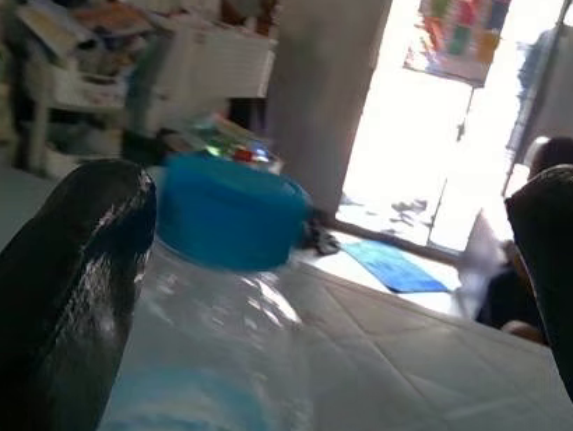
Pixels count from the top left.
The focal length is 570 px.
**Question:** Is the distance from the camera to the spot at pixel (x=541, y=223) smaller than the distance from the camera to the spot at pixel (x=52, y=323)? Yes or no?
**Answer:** no

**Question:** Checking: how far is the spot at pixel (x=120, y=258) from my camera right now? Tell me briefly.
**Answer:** Approximately 3.2 inches.

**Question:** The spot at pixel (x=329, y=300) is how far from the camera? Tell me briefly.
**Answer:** Maybe 22.6 inches.

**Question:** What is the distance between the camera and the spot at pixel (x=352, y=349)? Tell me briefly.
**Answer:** The camera is 19.6 inches from the spot at pixel (x=352, y=349).

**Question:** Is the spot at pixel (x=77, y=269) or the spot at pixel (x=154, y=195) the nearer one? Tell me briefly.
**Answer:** It's the spot at pixel (x=77, y=269).

